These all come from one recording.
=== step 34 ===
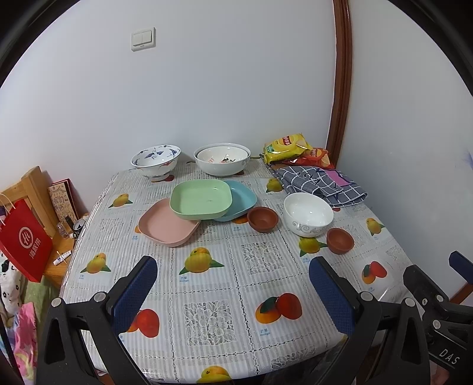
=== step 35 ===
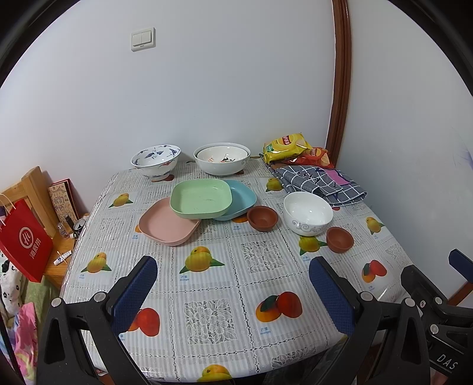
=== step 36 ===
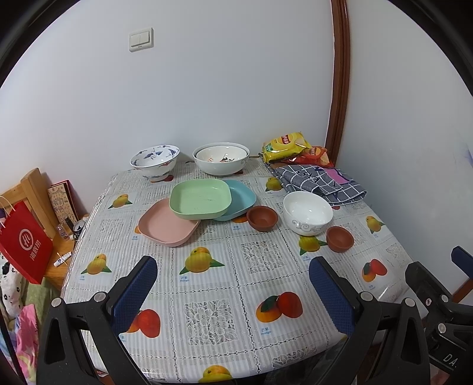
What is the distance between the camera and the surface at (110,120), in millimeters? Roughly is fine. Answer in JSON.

{"value_mm": 533}

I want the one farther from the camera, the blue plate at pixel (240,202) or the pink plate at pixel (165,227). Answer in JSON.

{"value": "blue plate"}

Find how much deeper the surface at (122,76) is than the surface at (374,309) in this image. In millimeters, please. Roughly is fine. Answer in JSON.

{"value_mm": 394}

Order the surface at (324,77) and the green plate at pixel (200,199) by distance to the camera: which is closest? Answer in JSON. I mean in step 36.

{"value": "green plate at pixel (200,199)"}

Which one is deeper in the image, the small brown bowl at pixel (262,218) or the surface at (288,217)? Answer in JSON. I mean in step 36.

{"value": "small brown bowl at pixel (262,218)"}

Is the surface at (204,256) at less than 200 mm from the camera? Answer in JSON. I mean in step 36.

{"value": false}

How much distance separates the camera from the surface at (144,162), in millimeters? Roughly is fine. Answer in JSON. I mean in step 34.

{"value_mm": 609}

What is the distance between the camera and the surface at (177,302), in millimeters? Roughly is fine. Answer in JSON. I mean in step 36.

{"value_mm": 278}

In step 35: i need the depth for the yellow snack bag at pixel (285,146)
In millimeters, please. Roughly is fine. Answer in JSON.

{"value_mm": 634}

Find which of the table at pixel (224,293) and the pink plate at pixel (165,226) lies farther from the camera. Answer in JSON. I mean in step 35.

{"value": "pink plate"}

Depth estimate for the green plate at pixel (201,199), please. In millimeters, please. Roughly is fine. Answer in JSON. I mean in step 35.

{"value_mm": 456}

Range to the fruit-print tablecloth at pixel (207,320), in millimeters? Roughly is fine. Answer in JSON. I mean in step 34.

{"value_mm": 255}

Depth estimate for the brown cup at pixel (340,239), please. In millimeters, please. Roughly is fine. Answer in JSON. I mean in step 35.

{"value_mm": 373}

